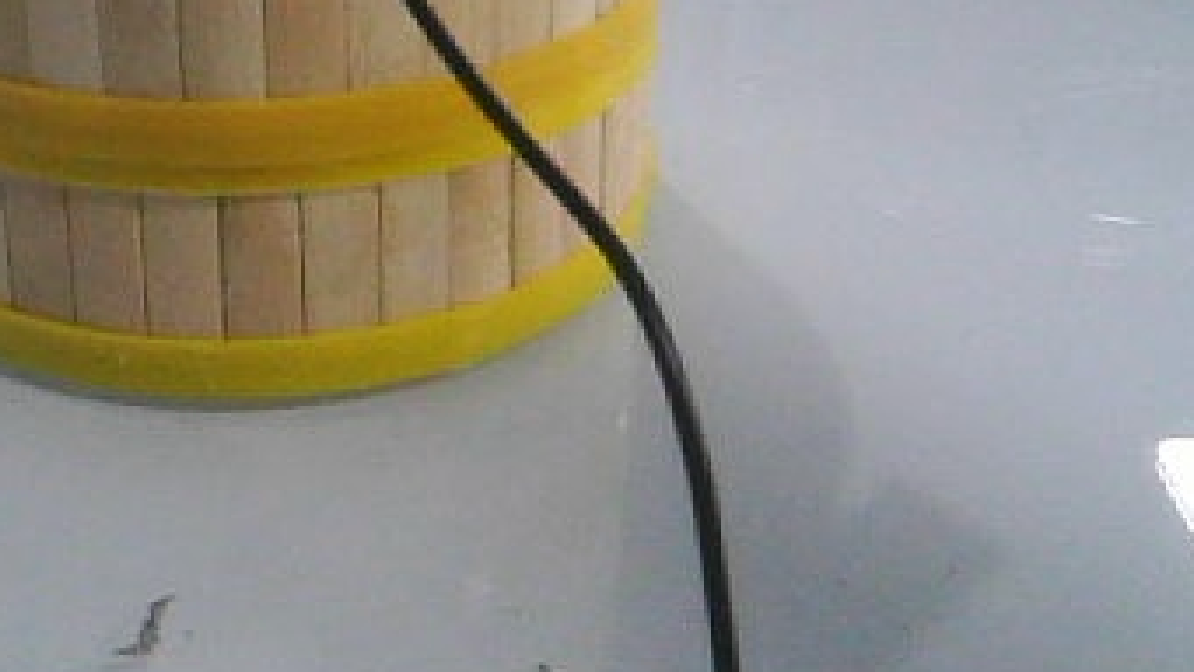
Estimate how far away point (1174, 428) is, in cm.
39.4
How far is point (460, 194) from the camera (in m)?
0.40
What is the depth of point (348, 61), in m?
0.37
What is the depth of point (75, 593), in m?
0.35
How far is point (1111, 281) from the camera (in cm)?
45.4
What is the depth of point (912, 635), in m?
0.34
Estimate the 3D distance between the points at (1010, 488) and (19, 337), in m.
0.23
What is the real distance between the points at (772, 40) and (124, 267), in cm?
29.7
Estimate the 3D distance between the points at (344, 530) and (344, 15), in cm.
10.9
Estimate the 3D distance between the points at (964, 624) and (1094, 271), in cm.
15.5
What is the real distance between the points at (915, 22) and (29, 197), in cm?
35.6
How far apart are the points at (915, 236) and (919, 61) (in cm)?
12.3
